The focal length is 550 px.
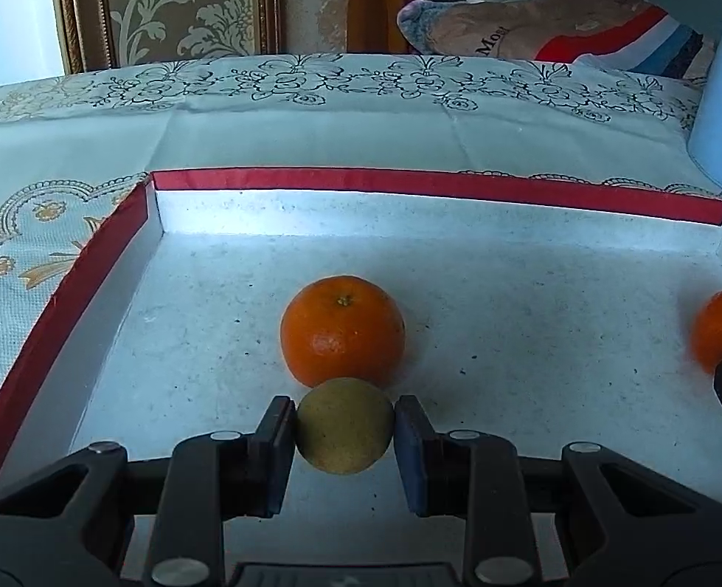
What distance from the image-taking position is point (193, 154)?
337 mm

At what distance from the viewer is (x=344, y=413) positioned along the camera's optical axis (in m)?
0.143

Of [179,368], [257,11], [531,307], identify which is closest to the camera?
[179,368]

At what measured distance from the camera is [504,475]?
3.41 inches

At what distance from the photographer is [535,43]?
0.919m

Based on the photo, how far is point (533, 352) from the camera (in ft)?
0.702

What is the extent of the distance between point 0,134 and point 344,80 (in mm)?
301

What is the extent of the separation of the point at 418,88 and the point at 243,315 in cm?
30.0

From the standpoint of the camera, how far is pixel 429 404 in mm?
194

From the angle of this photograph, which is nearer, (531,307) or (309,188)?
(531,307)

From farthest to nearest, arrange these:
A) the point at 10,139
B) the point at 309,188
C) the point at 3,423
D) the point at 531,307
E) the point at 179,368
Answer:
the point at 10,139
the point at 309,188
the point at 531,307
the point at 179,368
the point at 3,423

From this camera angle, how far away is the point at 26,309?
0.223 m

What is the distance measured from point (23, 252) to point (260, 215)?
134 millimetres

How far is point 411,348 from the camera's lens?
0.704 ft

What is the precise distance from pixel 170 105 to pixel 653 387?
386 millimetres

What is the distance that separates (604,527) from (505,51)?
1003 millimetres

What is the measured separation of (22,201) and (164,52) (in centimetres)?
61.0

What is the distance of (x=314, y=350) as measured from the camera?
0.180 meters

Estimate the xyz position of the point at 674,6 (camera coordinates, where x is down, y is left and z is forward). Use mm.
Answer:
(-1784, -1998, 2733)

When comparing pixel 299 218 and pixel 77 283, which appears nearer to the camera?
pixel 77 283

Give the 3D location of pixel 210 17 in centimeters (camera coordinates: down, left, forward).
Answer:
(-46.3, 25.1, 82.4)

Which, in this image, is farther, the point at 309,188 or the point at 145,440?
the point at 309,188

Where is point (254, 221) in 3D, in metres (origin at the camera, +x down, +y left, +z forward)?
(-0.034, 0.052, 0.263)
